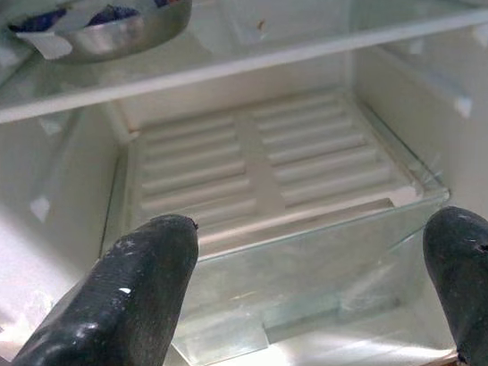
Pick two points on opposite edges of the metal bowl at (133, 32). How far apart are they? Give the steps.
True size: about 11.0 cm
Opposite edges: (39, 51), (188, 21)
Size in pixels = sqrt((188 - 39)^2 + (51 - 21)^2) = 152 px
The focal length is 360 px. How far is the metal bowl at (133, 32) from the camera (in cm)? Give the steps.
Depth = focal length * true size / size in pixels = 360 * 11.0 / 152 = 26.1 cm
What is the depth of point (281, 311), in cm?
46.3
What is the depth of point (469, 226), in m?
0.08
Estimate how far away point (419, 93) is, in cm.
38.5
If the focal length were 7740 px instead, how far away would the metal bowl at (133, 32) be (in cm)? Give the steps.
Depth = focal length * true size / size in pixels = 7740 * 11.0 / 152 = 560.1 cm
